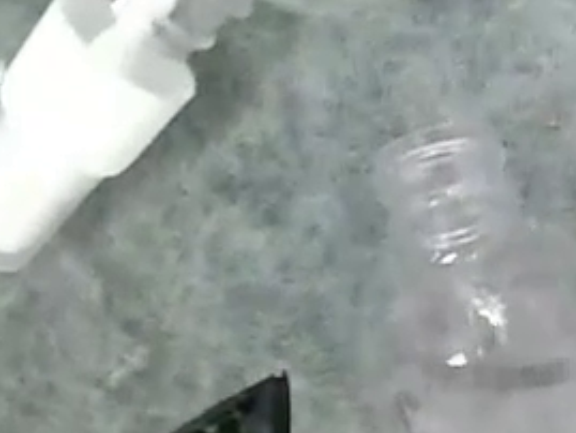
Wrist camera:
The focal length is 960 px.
The distance from the point at (324, 305) to the capless bottle seen at (519, 386) is 40 mm.
In this image, the depth of the capless bottle seen at (519, 386) is roughly 175 mm.
From the lens, the point at (324, 305) is about 171 mm away.
